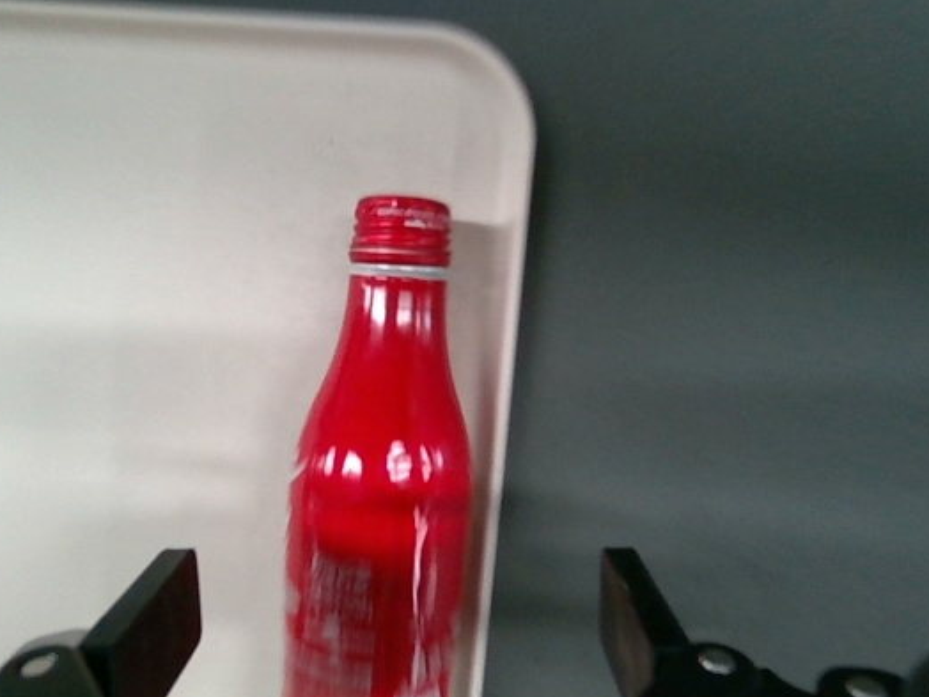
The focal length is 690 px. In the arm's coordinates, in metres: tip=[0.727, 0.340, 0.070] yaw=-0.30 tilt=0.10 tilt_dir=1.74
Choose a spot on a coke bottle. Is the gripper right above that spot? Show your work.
Coke bottle: pixel (378, 566)
Spot straight below the gripper: (410, 501)
Gap right in the image ≈ -0.010 m
Gap up in the image ≈ -0.020 m
Image right, in the arm's axes = (cos(yaw), sin(yaw)) = (cos(-0.30), sin(-0.30)) = (0.955, -0.296)
Image up, in the arm's axes = (-sin(yaw), cos(yaw)) = (0.296, 0.955)
Move = gap right * image right + gap up * image up = -0.010 * (0.955, -0.296) + (-0.020) * (0.296, 0.955) = (-0.015, -0.016) m
New position = tip + move = (0.727, 0.340) + (-0.015, -0.016) = (0.712, 0.324) m
Distance to move = sqrt((-0.015)^2 + (-0.016)^2) = 0.022 m
Lined up (within 0.02 m)? 0.022 >= 0.02, so no
